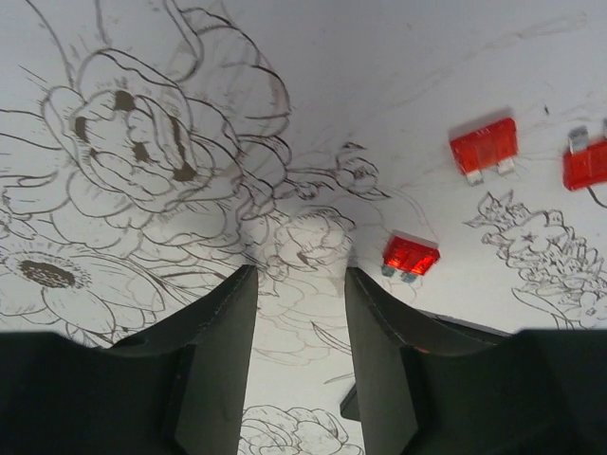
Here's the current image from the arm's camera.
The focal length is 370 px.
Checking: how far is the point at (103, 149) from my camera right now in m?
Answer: 0.126
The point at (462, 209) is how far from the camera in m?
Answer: 0.133
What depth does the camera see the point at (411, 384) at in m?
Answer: 0.055
